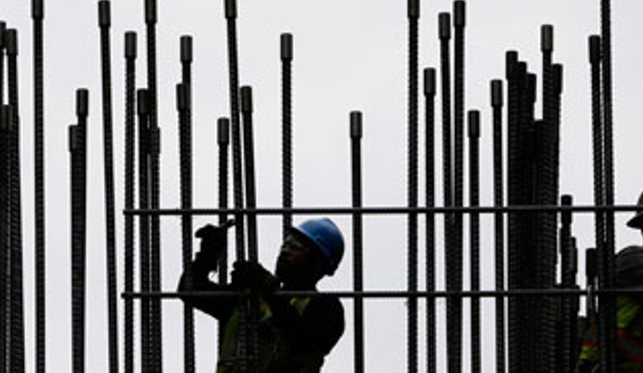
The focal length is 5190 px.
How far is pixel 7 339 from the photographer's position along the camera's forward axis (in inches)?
1174

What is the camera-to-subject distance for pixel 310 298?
98.4 feet

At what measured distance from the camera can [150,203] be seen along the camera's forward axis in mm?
29926

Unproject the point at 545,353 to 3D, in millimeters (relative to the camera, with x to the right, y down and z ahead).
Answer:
(1301, 968, 30134)

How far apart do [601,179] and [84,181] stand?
298 cm

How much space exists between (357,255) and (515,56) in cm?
180

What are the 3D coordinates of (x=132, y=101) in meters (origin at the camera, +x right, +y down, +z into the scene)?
(-1.10, -0.49, 30.13)

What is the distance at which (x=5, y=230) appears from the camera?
29851 millimetres

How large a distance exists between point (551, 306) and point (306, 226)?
1679mm

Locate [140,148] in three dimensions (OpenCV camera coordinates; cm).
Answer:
(-105, -22, 3013)

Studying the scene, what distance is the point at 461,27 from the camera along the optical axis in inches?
1184

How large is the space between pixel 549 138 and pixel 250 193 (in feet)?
5.88

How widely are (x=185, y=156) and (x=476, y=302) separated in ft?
6.16

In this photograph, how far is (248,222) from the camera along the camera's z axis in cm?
2987

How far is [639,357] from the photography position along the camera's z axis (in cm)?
3106

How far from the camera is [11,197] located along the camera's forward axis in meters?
29.9

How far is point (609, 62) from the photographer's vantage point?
29699mm

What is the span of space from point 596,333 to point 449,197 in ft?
4.36
